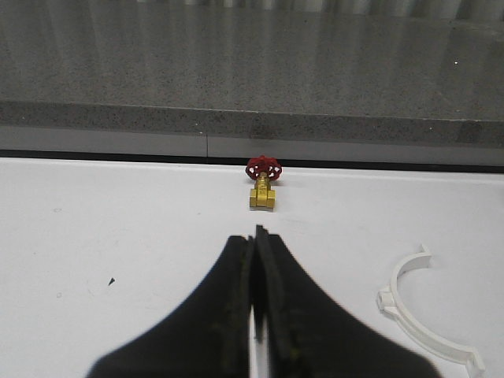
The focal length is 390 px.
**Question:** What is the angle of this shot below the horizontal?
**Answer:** approx. 38°

